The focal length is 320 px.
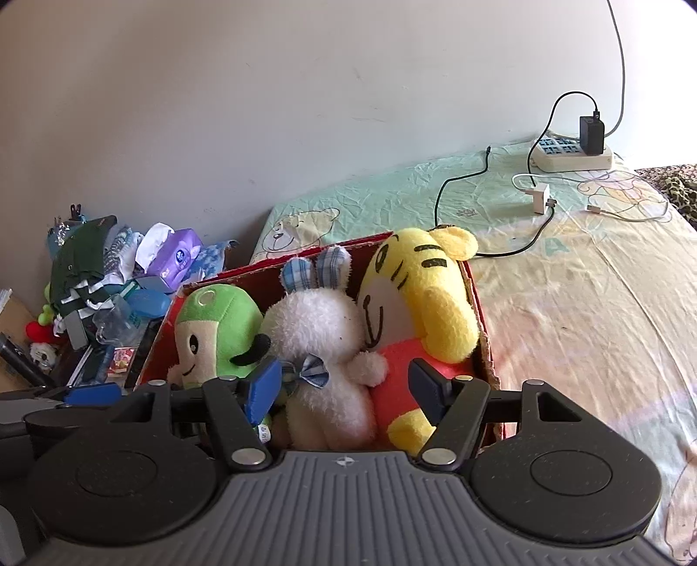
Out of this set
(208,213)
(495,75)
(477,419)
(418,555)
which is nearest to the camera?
(418,555)

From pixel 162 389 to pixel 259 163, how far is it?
600 millimetres

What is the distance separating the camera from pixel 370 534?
0.04m

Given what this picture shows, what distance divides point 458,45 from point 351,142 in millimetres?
277

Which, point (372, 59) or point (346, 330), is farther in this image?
point (372, 59)

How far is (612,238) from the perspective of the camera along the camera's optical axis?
340mm

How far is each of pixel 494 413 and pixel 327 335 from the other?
0.441 feet

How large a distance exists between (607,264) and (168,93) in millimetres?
797

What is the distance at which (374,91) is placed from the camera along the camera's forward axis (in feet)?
1.63

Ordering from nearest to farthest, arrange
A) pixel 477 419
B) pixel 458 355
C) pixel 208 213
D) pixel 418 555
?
pixel 418 555 < pixel 477 419 < pixel 458 355 < pixel 208 213

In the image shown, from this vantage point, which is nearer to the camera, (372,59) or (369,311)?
(369,311)

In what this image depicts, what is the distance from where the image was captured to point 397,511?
0.143 ft

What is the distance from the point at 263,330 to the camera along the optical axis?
0.22 m

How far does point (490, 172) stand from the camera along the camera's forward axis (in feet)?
1.75

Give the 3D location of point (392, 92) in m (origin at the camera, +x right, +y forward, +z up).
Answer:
(0.071, 0.497, 0.345)

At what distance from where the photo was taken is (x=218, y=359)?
20.1cm

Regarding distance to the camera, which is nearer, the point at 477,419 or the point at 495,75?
the point at 477,419

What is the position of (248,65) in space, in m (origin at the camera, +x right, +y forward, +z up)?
(-0.188, 0.466, 0.403)

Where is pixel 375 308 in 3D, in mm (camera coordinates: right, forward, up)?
(16, 222, -14)

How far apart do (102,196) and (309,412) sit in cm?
80.4

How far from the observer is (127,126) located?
0.52 meters

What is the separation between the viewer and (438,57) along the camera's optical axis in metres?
0.45

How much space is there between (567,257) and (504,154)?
315 millimetres
